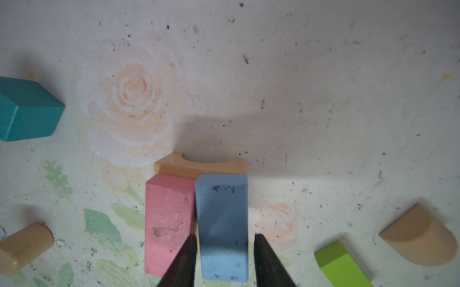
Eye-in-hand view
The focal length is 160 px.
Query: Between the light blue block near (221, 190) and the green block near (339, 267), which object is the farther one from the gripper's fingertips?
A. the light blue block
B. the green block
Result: B.
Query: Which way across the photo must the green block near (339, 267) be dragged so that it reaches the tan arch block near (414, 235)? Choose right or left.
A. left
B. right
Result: B.
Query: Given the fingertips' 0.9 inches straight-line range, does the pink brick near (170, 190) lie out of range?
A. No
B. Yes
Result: B.
